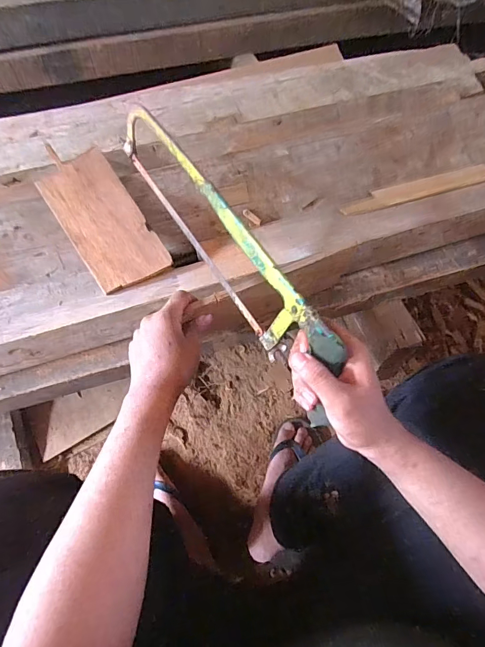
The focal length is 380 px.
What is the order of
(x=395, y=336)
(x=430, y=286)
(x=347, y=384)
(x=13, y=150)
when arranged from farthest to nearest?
(x=430, y=286), (x=13, y=150), (x=395, y=336), (x=347, y=384)

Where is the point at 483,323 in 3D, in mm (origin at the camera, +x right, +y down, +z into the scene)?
(566, 1, 892)

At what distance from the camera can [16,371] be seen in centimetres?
51.9

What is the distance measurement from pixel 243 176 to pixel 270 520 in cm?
57.2

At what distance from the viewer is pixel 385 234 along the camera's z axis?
0.589 m

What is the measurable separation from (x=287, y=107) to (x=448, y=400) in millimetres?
617

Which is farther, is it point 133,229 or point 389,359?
point 389,359

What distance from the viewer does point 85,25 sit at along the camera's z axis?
2.962 feet

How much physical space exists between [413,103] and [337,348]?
24.42 inches

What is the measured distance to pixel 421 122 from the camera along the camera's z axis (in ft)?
2.285

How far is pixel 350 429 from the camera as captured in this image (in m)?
0.317

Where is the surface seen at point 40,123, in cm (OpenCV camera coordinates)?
(-41.5, -41.1, 77.9)

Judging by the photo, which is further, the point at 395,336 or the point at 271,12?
the point at 271,12

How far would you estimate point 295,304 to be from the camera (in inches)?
13.77

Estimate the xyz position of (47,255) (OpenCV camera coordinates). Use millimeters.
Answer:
(-306, -107, 595)

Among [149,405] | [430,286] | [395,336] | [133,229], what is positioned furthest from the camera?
[430,286]

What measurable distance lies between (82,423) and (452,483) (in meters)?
0.677

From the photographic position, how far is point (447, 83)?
29.13 inches

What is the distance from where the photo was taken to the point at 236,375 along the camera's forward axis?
834mm

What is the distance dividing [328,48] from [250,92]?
45.3 centimetres

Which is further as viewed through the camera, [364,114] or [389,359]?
[364,114]

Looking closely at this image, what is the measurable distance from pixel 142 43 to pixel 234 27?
24.0cm

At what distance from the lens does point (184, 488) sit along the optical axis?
0.713 meters
